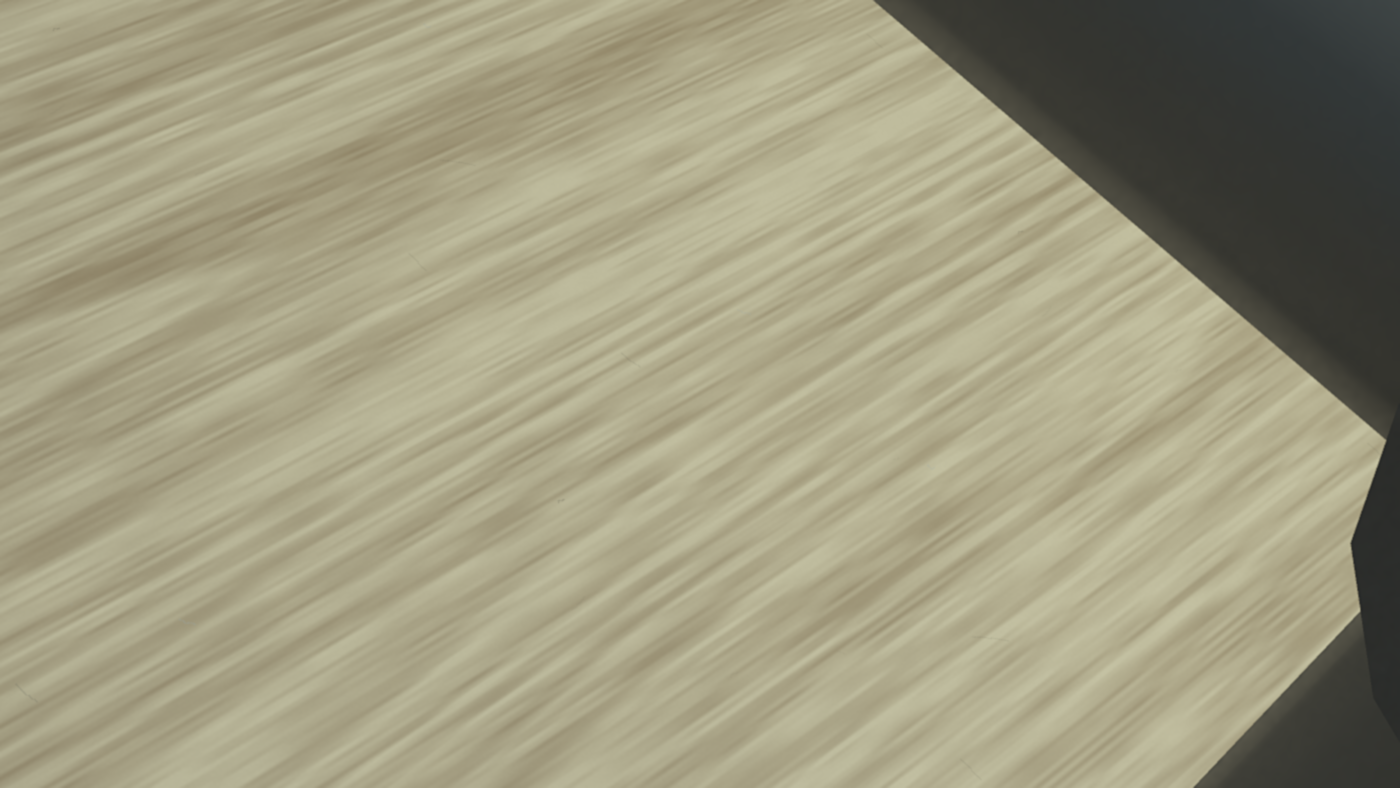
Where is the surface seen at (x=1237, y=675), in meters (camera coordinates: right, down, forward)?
(0.137, 0.072, 0.746)

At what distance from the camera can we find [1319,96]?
30.8cm

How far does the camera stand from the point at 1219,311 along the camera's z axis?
2.786 feet

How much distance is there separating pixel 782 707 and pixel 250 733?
0.422 feet

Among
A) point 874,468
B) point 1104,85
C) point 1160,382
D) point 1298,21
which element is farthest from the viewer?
point 1160,382

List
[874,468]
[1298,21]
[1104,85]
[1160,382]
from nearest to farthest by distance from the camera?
[1298,21] < [1104,85] < [874,468] < [1160,382]

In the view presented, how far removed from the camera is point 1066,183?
0.870 m

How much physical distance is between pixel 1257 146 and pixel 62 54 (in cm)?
51.8

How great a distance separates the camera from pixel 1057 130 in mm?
347

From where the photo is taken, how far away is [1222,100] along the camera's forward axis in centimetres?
31.8

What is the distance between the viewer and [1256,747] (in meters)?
0.342

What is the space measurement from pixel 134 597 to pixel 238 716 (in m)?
0.038

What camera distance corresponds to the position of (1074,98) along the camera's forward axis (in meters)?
0.339

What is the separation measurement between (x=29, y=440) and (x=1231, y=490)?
32.2 centimetres

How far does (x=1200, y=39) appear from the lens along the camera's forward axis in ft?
1.051

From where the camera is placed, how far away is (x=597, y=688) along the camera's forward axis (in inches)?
26.70

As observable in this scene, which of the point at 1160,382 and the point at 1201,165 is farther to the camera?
the point at 1160,382

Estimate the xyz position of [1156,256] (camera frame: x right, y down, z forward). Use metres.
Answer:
(0.134, -0.040, 0.858)

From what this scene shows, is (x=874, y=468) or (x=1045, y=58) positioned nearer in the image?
(x=1045, y=58)

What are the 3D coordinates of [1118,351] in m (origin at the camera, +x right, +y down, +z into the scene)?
(0.118, -0.012, 0.822)

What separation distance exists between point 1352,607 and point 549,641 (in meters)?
0.228

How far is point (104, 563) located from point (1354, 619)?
0.383m

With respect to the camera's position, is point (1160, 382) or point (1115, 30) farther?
point (1160, 382)
